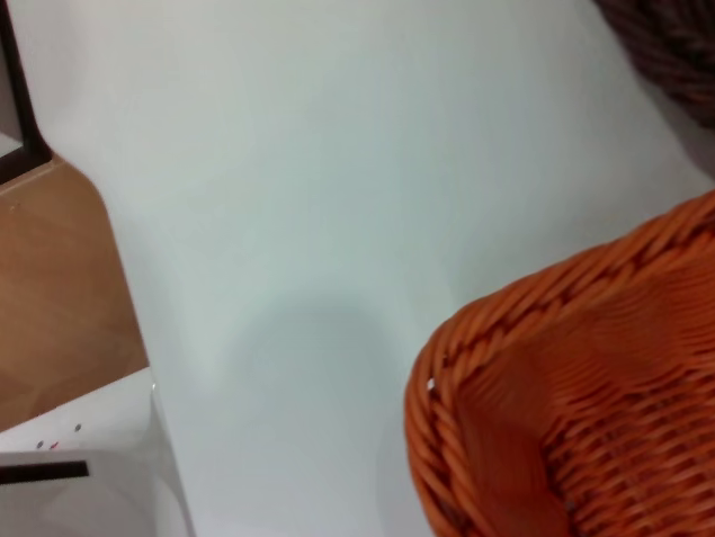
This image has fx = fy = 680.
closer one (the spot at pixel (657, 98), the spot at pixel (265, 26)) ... the spot at pixel (657, 98)
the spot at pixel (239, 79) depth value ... 32.9 centimeters
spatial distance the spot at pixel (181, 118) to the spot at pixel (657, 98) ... 21.3 centimeters
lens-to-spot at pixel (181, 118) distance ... 33.1 centimeters
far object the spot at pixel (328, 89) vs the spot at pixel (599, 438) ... the spot at pixel (328, 89)
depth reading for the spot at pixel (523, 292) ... 18.8 centimeters
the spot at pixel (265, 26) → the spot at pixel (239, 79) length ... 2.9 centimeters
